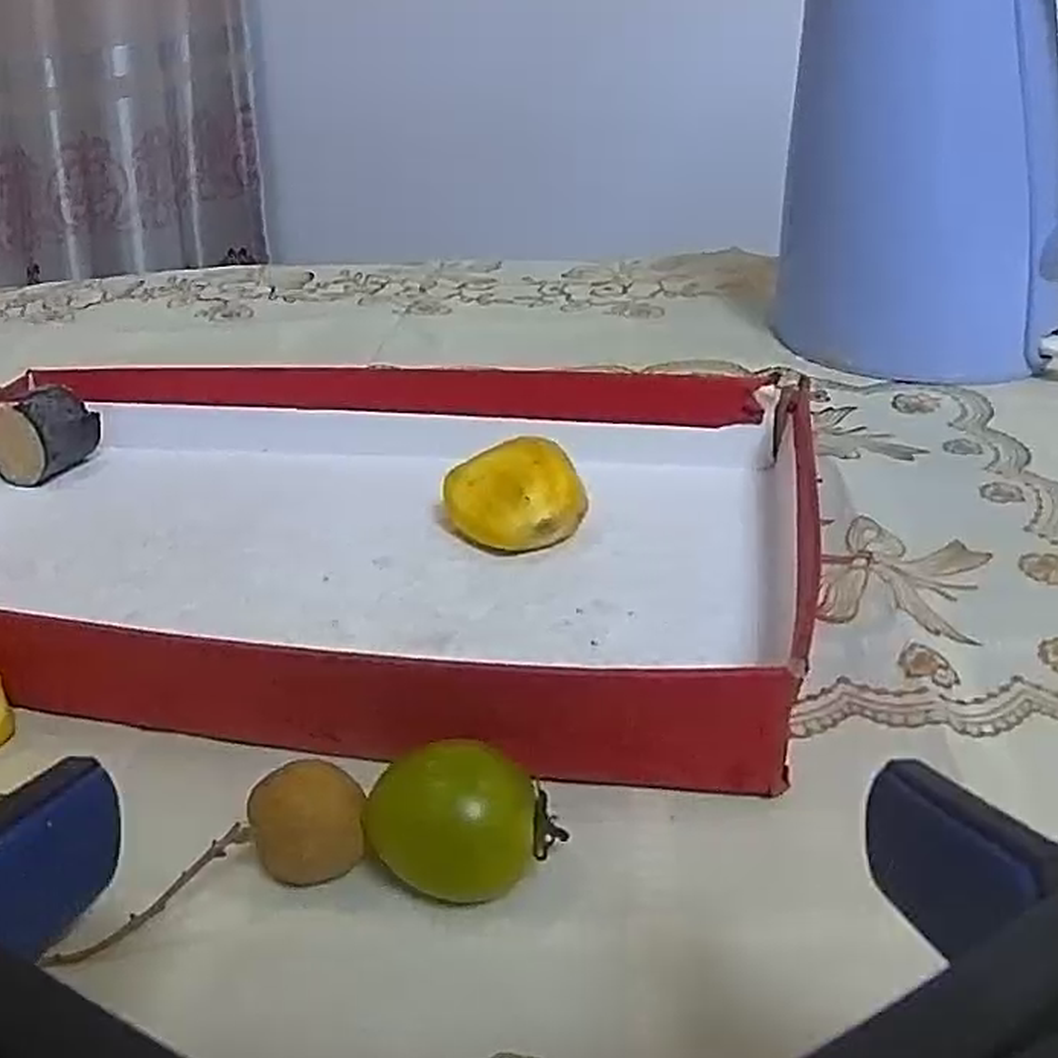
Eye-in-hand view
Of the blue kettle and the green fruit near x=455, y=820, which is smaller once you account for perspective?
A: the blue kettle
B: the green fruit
B
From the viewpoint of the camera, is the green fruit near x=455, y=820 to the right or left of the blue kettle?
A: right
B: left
B
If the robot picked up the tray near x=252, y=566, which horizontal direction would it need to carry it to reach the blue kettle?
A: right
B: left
A
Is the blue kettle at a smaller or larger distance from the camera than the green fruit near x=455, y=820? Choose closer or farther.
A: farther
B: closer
A
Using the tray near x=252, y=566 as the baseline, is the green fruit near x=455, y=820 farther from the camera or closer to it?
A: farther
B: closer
B
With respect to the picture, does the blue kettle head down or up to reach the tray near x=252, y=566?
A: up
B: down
B
